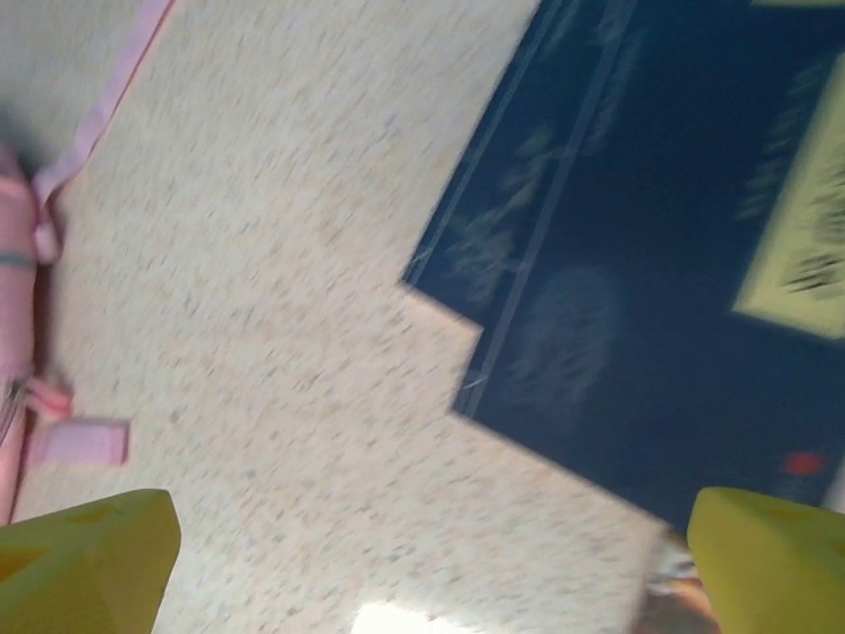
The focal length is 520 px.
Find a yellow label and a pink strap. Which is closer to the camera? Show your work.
Yellow label: at (794, 287), depth ≈ 16.6 cm
Pink strap: at (77, 441), depth ≈ 36.3 cm
Depths: 16.6 < 36.3
Closer: yellow label
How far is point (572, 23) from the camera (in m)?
0.220
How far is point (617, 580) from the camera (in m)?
0.200
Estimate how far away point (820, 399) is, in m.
0.159
